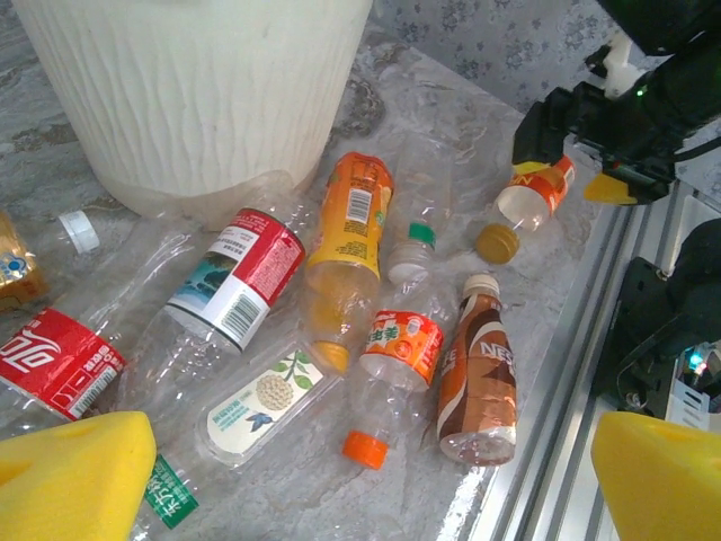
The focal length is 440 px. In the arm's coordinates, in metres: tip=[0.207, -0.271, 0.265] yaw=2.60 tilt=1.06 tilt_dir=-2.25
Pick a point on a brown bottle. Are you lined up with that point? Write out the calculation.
Brown bottle: pixel (477, 405)
Spot straight below the gripper: (284, 528)
Gap right in the image ≈ 0.123 m
Gap up in the image ≈ 0.075 m
Image right, in the arm's axes = (cos(yaw), sin(yaw)) = (cos(2.60), sin(2.60)) = (-0.857, 0.516)
Image up, in the arm's axes = (-sin(yaw), cos(yaw)) = (-0.516, -0.857)
Move = gap right × image right + gap up × image up = 0.123 × (-0.857, 0.516) + 0.075 × (-0.516, -0.857) = (-0.144, -0.001) m
Goal = tip + move = (0.207, -0.271) + (-0.144, -0.001) = (0.063, -0.272) m
Distance to move = √((-0.144)² + (-0.001)²) = 0.144 m
Lined up (within 0.02 m)? 0.144 ≥ 0.02, so no
